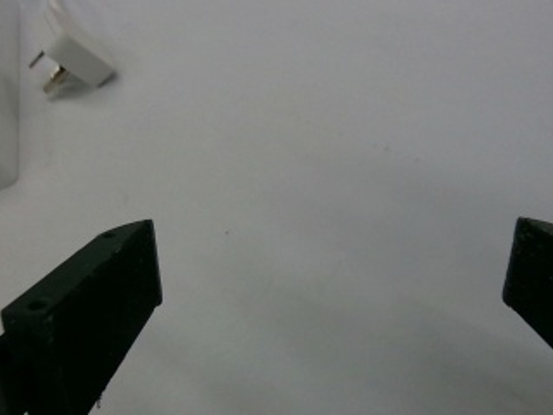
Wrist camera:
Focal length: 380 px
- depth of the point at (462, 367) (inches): 4
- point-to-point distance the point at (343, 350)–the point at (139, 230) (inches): 3
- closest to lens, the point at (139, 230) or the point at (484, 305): point at (139, 230)
